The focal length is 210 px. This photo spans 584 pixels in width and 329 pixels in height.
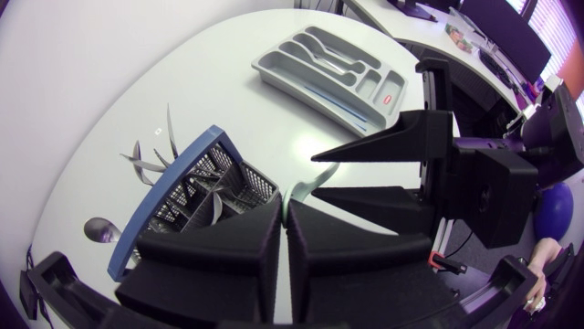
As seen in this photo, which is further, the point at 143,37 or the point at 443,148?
the point at 143,37

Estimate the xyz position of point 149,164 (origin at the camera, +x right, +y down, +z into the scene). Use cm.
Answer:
(-16.0, 1.9, 20.9)

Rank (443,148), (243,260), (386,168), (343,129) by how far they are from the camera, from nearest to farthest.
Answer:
(243,260) < (443,148) < (386,168) < (343,129)

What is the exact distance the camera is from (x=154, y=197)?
15.9 cm

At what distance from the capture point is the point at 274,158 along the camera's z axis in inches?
16.57

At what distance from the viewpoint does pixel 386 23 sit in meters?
0.764

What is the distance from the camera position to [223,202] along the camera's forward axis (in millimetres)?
268

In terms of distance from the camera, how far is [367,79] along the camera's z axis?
0.521 metres

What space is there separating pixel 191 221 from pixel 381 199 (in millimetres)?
237

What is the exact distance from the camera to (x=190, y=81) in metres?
0.526

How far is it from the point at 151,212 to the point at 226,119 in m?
0.336

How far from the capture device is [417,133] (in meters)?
0.101

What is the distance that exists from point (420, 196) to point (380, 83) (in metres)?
0.440

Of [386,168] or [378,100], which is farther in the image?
[378,100]

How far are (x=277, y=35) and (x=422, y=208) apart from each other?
2.270 ft

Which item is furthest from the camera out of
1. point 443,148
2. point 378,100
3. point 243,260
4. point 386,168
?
point 378,100

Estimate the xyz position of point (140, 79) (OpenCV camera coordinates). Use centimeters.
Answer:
(-47.2, -22.9, 54.1)

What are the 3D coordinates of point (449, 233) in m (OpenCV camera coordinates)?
(0.352, 0.179, 0.307)

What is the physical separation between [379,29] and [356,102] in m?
0.654

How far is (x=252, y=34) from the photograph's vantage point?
0.641 m

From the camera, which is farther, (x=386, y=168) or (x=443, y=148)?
(x=386, y=168)

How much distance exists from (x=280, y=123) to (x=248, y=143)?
8.5 centimetres

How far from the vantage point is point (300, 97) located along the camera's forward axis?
471 millimetres
